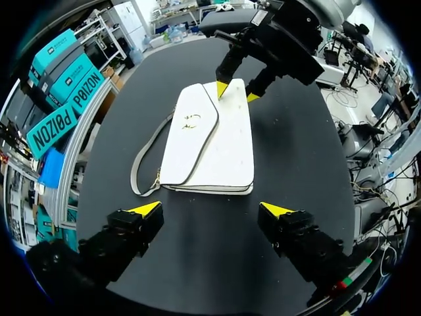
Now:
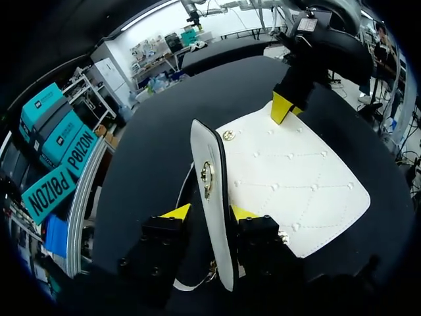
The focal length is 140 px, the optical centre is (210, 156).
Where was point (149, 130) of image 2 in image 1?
[150, 80]
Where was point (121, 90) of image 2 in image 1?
[136, 33]
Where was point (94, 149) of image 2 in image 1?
[99, 89]
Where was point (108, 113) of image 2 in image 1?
[119, 54]
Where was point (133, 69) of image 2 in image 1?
[154, 14]
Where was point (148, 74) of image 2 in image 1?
[167, 22]
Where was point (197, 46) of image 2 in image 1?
[223, 8]
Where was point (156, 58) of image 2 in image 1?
[180, 8]
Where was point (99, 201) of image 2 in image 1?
[96, 136]
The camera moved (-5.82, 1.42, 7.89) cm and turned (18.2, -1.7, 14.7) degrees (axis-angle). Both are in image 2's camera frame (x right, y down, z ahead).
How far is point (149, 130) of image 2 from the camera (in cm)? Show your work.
Same point in image 1: (150, 80)
Lens distortion: too large to triangulate
Depth ≈ 39.9 cm
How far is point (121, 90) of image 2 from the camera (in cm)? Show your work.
Same point in image 1: (136, 33)
Lens distortion: too large to triangulate
Depth ≈ 336.3 cm
